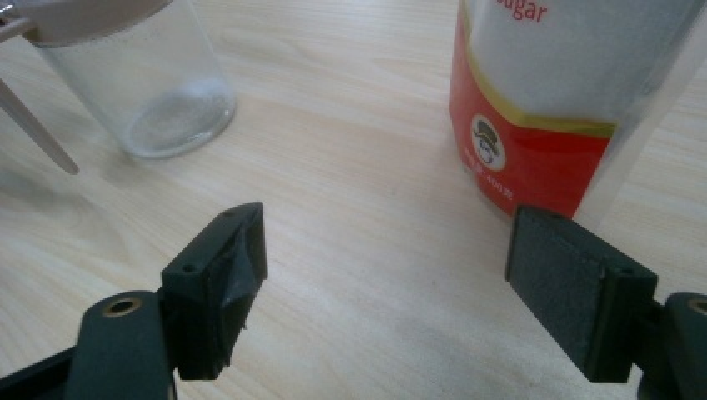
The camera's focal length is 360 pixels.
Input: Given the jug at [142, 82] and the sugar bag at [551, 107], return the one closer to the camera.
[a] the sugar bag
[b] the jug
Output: [a] the sugar bag
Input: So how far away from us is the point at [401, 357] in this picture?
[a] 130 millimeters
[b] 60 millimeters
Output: [a] 130 millimeters
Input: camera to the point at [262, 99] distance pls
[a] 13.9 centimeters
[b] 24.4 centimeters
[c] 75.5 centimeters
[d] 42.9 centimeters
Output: [b] 24.4 centimeters
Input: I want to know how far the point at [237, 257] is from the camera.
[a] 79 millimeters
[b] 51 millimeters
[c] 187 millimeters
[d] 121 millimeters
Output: [a] 79 millimeters
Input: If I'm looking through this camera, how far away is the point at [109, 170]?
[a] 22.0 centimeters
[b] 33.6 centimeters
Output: [a] 22.0 centimeters
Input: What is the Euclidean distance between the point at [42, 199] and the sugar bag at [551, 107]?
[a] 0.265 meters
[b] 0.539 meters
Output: [a] 0.265 meters
